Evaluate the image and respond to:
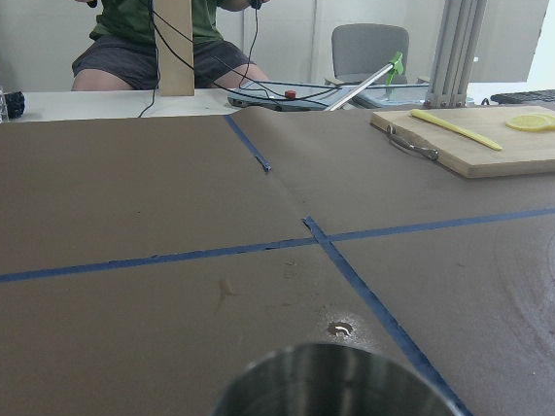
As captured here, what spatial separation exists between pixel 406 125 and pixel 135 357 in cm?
50.5

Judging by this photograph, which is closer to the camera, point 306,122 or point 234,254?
point 234,254

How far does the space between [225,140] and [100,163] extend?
0.535ft

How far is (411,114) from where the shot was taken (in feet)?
2.24

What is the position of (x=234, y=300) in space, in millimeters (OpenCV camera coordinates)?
(-28, 61, 296)

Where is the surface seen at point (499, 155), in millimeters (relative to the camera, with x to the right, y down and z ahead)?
(262, -63, 538)

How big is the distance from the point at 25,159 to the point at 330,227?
1.169 ft

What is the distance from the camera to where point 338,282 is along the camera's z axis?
0.32 meters

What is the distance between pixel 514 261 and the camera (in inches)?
13.98

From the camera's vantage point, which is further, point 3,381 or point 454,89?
point 454,89

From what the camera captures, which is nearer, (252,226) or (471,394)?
(471,394)

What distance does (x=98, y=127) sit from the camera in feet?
2.04

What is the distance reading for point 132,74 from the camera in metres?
1.44

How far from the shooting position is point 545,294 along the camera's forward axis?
318 mm

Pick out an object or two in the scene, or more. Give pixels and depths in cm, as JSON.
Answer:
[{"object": "person", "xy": [126, 15], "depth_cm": 146.0}]

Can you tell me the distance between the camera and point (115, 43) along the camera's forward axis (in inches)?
57.62

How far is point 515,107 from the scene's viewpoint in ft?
2.55

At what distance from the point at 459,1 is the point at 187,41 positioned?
72.6 cm
